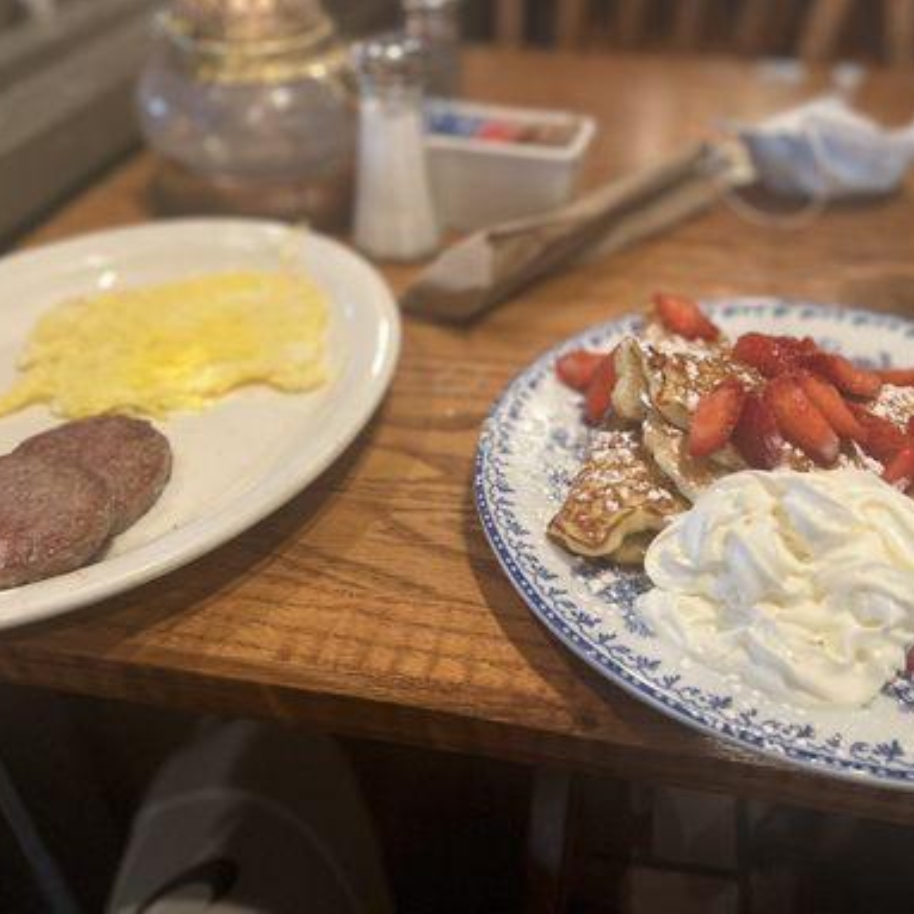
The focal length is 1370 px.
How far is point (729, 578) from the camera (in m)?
0.444
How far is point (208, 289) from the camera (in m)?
0.614
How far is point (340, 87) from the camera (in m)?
0.678
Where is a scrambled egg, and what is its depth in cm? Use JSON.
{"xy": [173, 347], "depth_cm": 57.4}
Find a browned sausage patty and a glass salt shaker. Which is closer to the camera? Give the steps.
Browned sausage patty: at (8, 526), depth ~ 46.5 cm
Glass salt shaker: at (392, 151), depth ~ 65.3 cm
Comparison: 46.5 < 65.3
Closer: browned sausage patty
